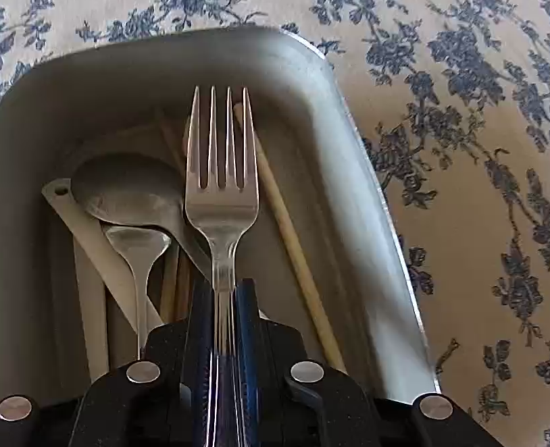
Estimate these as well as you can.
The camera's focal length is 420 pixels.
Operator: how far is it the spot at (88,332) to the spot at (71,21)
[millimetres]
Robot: Straight line: 184 millimeters.
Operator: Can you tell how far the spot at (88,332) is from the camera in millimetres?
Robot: Depth: 146 millimeters.
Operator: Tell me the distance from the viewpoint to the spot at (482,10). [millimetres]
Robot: I'd say 260 millimeters.
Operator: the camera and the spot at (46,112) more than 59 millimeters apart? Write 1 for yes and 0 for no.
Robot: 1
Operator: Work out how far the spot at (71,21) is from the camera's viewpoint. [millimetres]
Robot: I'd say 208 millimeters.
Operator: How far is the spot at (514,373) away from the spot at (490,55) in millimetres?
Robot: About 199 millimeters apart.
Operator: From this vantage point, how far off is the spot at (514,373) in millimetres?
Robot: The spot at (514,373) sits about 161 millimeters away.
